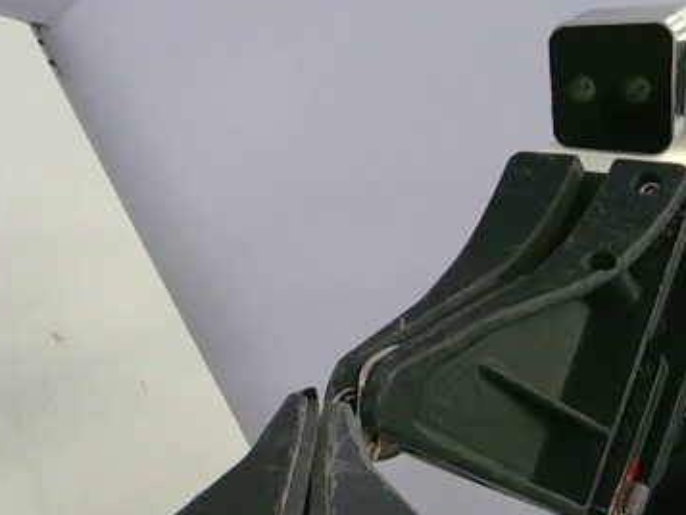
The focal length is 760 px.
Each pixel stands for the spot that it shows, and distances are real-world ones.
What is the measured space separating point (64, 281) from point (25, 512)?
23.8 centimetres

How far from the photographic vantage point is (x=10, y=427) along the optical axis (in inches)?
23.20

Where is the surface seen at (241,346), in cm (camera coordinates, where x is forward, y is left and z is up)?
(88.0, 11.9, -10.5)

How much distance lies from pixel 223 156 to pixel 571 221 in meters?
0.694

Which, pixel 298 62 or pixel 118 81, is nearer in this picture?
pixel 298 62

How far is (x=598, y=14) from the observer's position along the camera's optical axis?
0.837ft

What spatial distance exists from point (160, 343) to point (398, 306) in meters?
0.255

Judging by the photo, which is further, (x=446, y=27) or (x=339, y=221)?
(x=339, y=221)

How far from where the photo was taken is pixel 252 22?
0.857 meters

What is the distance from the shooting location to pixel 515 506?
76.8 cm

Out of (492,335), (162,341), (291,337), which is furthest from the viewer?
(291,337)

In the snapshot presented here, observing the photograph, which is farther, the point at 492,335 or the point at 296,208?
the point at 296,208

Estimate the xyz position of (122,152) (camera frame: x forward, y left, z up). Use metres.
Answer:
(0.916, 0.263, 0.123)

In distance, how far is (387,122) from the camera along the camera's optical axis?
80.1cm

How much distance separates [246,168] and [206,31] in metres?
0.161

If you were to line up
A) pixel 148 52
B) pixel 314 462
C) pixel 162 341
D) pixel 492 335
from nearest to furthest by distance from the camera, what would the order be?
1. pixel 314 462
2. pixel 492 335
3. pixel 162 341
4. pixel 148 52

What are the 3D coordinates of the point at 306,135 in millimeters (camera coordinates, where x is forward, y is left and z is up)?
(838, 39, 131)

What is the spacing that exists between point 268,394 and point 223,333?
89 mm

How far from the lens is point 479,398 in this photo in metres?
0.175

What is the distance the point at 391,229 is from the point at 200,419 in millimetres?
283

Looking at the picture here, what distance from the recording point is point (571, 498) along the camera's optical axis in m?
0.191

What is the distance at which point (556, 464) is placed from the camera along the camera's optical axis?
0.639 ft

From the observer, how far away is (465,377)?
0.171 meters
